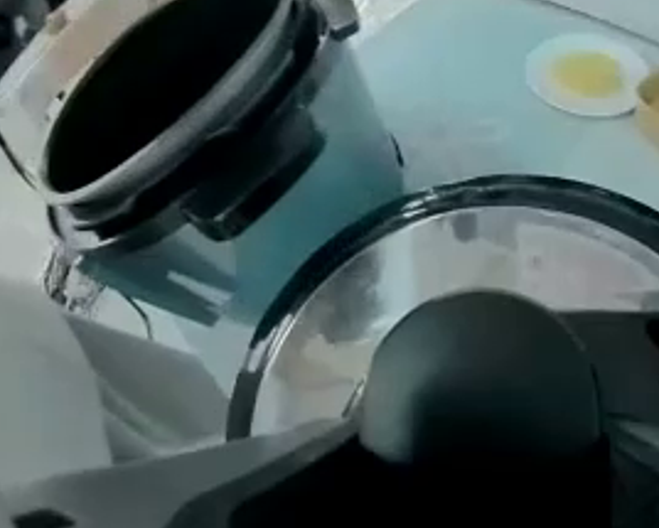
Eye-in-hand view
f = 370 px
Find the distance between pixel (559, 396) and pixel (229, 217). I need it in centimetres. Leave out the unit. 16.0
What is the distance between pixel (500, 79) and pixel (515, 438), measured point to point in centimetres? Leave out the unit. 42.8
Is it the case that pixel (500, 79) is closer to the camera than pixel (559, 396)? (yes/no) no
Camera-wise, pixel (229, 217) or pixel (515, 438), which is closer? pixel (515, 438)
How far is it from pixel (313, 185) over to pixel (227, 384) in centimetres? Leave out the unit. 23.5
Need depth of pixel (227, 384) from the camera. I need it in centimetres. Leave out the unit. 38.8
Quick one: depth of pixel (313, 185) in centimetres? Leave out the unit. 25.7
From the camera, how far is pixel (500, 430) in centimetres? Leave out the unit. 8.7
